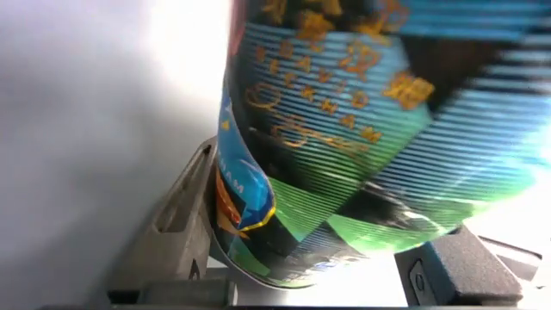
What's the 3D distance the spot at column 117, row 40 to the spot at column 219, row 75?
approx. 0.056m

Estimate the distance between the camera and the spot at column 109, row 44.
approx. 0.146m

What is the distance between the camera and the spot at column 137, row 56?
approx. 0.148m

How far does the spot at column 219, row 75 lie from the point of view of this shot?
approx. 0.163m

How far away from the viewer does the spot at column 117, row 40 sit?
approx. 0.149m

